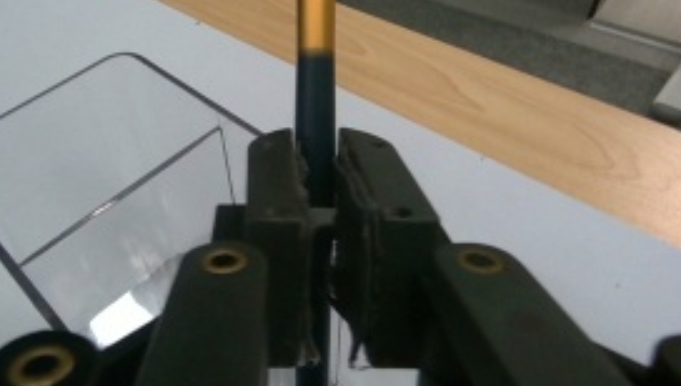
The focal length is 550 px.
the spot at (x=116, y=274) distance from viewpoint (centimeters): 13.6
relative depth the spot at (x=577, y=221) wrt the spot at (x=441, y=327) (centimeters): 17.3
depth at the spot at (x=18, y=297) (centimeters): 20.9
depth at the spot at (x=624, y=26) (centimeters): 152.5
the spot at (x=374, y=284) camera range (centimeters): 8.0
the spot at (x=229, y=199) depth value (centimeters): 15.7
